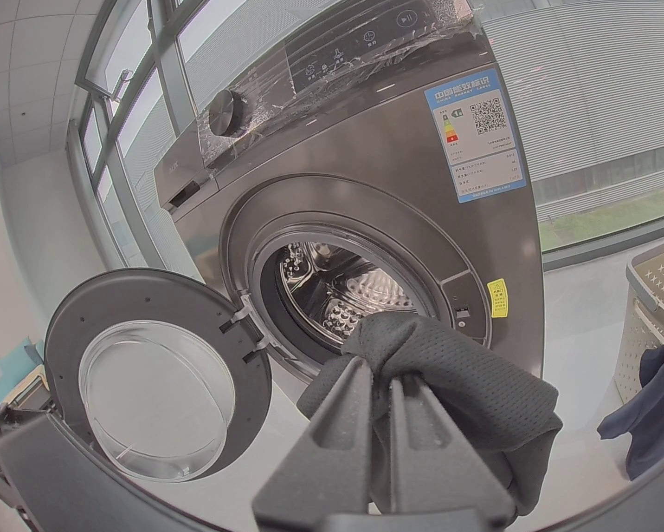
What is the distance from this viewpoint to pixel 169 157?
1.225 feet

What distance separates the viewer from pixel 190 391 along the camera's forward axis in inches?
13.84

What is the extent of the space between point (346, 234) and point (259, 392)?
39.5 cm

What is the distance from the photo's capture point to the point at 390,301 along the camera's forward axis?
66.8 cm

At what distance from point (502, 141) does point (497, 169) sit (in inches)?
0.99

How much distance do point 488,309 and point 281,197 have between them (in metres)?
0.291

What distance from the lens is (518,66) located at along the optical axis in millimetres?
509

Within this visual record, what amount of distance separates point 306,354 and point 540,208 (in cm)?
102.1

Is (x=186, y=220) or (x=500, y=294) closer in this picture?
(x=500, y=294)

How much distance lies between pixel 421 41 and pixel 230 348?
0.529 metres

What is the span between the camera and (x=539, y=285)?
0.200m

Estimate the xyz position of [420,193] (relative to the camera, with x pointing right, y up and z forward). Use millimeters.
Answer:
(85, 69, 214)

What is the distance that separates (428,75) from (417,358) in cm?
21.5

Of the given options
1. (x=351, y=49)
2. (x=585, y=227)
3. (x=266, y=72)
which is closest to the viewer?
(x=351, y=49)

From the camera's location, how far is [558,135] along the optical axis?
1.861ft

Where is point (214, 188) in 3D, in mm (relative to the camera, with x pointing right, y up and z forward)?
(-183, 111, 344)

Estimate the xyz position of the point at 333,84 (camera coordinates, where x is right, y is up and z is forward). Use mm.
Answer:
(-4, 169, 189)

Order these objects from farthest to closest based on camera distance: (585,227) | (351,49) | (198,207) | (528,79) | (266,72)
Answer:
1. (585,227)
2. (528,79)
3. (198,207)
4. (266,72)
5. (351,49)

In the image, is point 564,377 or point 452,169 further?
point 564,377

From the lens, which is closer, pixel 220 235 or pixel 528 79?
pixel 220 235

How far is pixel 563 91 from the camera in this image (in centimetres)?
47.3

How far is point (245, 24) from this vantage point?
2.816ft

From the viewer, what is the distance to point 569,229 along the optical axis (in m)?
0.716
